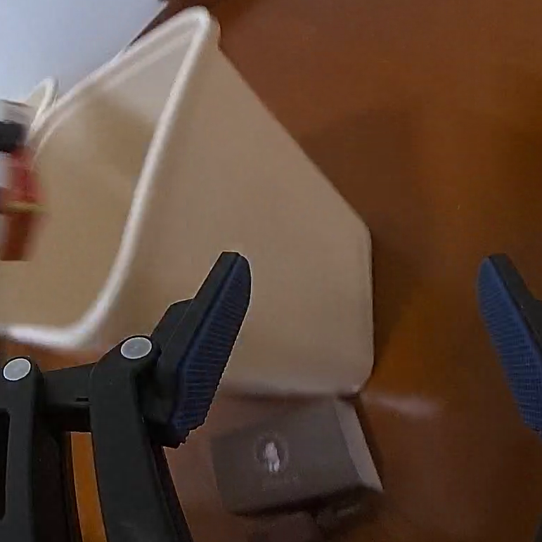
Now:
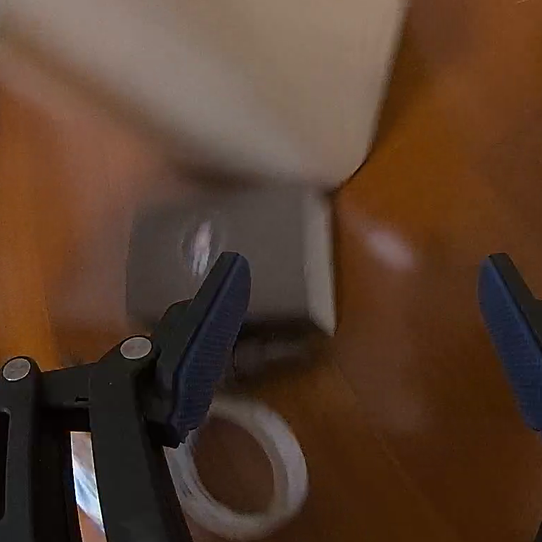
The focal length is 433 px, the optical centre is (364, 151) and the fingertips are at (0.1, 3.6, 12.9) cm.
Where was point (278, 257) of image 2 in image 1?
[327, 447]
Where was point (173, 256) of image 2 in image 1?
[251, 463]
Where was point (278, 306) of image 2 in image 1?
[337, 483]
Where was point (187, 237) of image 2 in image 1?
[258, 450]
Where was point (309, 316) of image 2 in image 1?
[361, 483]
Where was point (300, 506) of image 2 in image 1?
out of view
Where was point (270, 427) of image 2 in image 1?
out of view
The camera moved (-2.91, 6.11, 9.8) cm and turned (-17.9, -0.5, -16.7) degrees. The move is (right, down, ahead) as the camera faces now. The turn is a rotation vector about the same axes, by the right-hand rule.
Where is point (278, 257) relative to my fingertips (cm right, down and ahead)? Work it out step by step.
Same point in image 1: (327, 447)
Lens distortion: too large to triangulate
Depth: about 21.9 cm
Right of the camera: about -4.6 cm
Down from the camera: about 5.6 cm
Offset = (right, down, depth) - fingertips = (-4.6, 5.6, 21.9) - (0.1, 3.6, 12.9) = (-4.7, 2.0, 9.0) cm
Between the fingers? no
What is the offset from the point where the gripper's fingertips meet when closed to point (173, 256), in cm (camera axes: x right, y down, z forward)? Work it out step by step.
Same point in image 1: (251, 463)
Lens distortion: too large to triangulate
Depth: about 24.5 cm
Right of the camera: about -11.9 cm
Down from the camera: about 6.6 cm
Offset = (right, down, depth) - fingertips = (-11.9, 6.6, 24.5) - (0.1, 3.6, 12.9) = (-12.0, 3.0, 11.6) cm
Between the fingers? no
